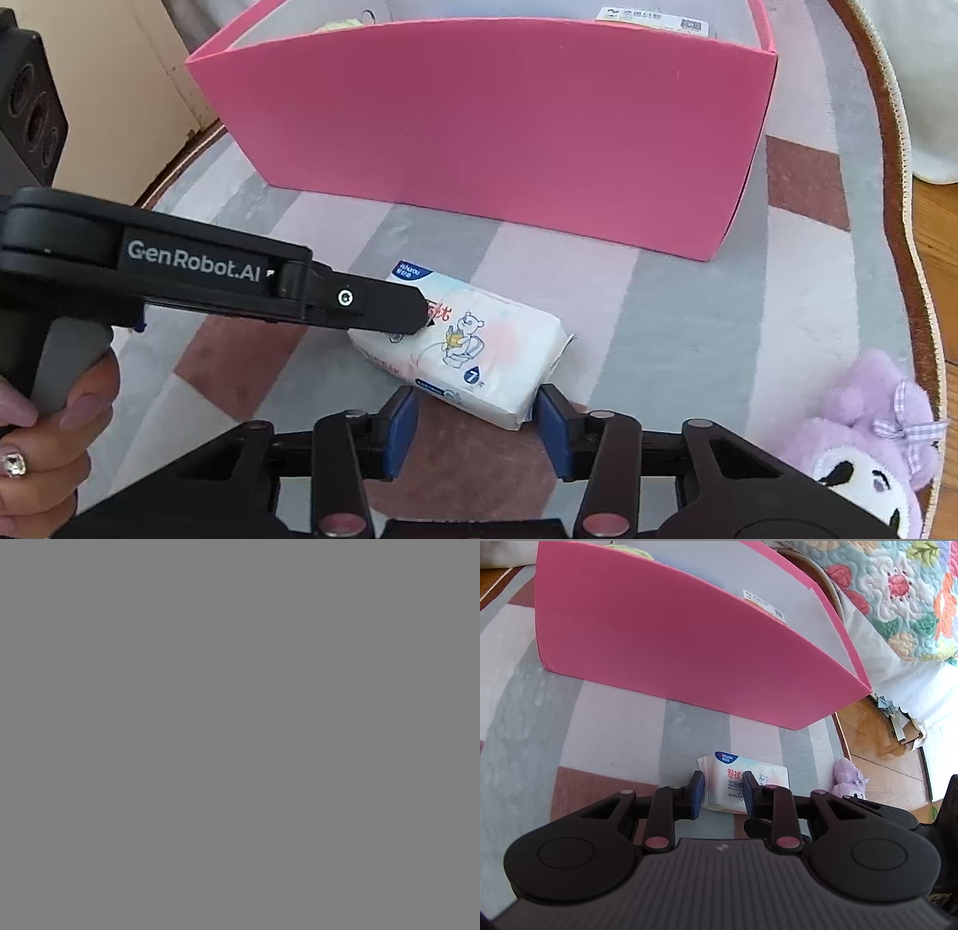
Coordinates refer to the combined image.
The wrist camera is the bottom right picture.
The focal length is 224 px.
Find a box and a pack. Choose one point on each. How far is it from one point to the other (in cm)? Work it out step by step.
Box: pixel (671, 640), depth ≈ 12.1 cm
Pack: pixel (734, 783), depth ≈ 14.8 cm
Gap in the image plane ≈ 9.6 cm
Depth gap = 14.8 - 12.1 = 2.7 cm
Total distance = sqrt(gap in the image plane^2 + depth gap^2) = sqrt(9.6^2 + 2.7^2) = 10.0 cm
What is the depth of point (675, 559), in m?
0.227
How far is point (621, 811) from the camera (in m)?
0.076
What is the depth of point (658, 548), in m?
0.208
